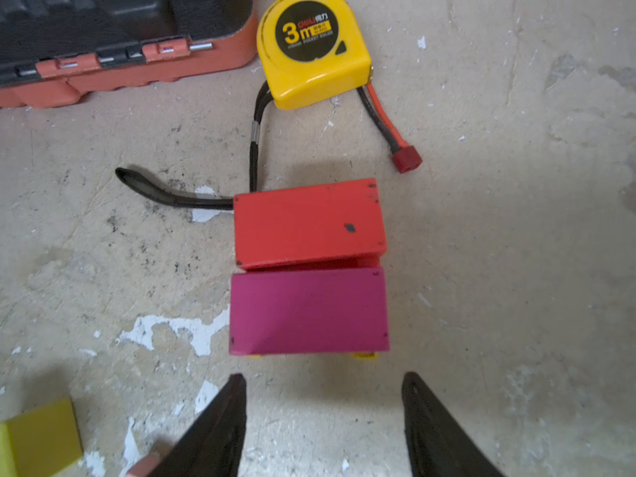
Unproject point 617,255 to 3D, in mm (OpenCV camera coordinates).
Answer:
(159, 8, 139)

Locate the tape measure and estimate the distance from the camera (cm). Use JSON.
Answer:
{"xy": [312, 50], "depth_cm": 14.5}

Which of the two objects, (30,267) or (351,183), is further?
(30,267)

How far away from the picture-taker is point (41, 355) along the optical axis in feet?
0.49

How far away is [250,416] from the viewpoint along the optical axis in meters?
0.14

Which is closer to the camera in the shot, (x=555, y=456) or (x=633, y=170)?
(x=555, y=456)

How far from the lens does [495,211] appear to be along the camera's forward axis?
0.484 feet

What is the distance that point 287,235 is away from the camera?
0.11 meters

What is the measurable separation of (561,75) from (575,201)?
0.08m

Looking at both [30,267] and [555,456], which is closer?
[555,456]

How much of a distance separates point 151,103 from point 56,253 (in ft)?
0.33

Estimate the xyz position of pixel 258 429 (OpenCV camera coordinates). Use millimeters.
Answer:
(-30, 90, 136)

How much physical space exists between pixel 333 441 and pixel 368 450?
0.057 ft

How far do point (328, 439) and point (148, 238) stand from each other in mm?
142

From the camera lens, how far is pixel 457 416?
13.0 centimetres

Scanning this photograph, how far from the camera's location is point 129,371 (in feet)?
0.48

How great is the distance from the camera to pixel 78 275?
15.7 centimetres

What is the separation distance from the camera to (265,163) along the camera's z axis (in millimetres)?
162
